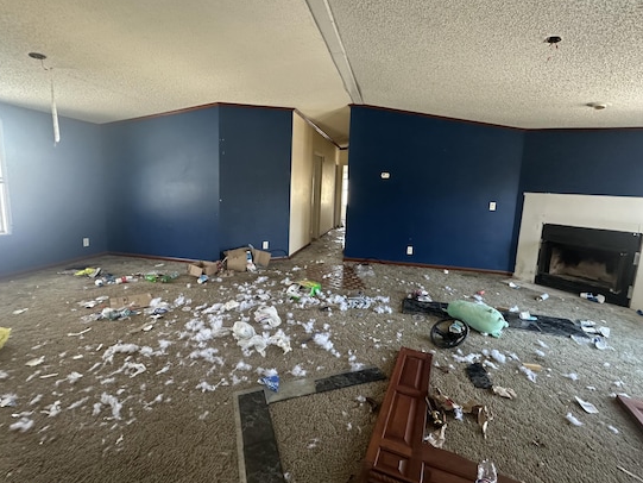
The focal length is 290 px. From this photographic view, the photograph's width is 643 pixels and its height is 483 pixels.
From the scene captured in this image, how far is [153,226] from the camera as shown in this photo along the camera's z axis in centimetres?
478

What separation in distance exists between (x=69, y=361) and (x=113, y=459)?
1059 millimetres

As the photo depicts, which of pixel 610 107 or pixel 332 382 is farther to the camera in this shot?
pixel 610 107

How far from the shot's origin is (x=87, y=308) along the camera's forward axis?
9.36 ft

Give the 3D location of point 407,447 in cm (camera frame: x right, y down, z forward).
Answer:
(39, 92, 130)

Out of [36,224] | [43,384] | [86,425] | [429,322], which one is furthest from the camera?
[36,224]

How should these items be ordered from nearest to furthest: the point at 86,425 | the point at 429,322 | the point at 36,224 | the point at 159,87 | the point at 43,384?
the point at 86,425 < the point at 43,384 < the point at 429,322 < the point at 159,87 < the point at 36,224

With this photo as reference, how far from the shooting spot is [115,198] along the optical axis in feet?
16.4

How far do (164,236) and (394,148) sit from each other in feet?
12.7

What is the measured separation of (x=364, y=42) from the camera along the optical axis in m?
2.09

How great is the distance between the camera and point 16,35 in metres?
2.08

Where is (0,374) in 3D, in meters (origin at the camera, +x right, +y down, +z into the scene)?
(-1.99, 0.82, 1.90)

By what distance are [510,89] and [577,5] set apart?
1380 mm

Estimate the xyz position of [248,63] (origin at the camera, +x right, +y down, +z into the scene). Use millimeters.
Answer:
(-656, -1628, 2598)

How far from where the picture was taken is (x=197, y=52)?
2385 millimetres

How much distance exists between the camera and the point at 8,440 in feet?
4.70

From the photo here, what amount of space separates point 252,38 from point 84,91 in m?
2.43

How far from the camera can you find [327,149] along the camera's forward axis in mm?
6746

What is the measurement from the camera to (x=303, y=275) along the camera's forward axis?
398 centimetres

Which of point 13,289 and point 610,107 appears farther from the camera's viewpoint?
point 13,289

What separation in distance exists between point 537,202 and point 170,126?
5.46 m

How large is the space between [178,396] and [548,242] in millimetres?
4571

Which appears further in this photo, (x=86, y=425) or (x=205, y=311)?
(x=205, y=311)
